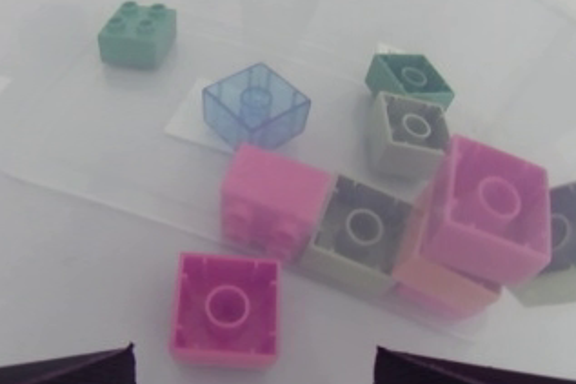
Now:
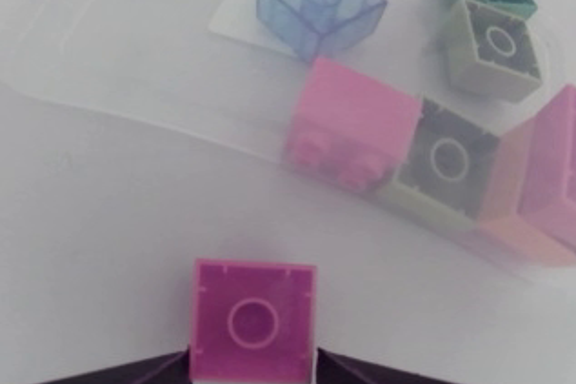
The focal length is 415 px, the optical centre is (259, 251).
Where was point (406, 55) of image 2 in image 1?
[332, 148]
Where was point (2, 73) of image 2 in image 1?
out of view
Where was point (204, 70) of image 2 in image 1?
[160, 163]
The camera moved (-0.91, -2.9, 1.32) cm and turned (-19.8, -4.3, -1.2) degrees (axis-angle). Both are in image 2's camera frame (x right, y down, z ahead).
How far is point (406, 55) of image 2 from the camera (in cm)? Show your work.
Same point in image 1: (332, 148)
Lens distortion: too large to triangulate
Depth ~ 14.0 cm
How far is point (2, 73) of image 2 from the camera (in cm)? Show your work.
Same point in image 1: out of view, so can't triangulate
Depth ~ 13.0 cm
